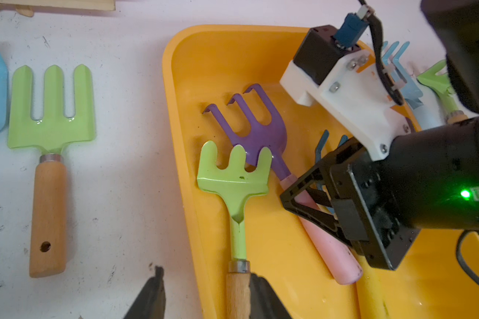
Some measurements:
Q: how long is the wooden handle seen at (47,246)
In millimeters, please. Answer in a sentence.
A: It comes to about 81 mm.
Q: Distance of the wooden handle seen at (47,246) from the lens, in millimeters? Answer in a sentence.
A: The depth is 178 mm.
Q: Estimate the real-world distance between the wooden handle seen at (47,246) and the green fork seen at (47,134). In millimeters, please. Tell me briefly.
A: Just about 97 mm.
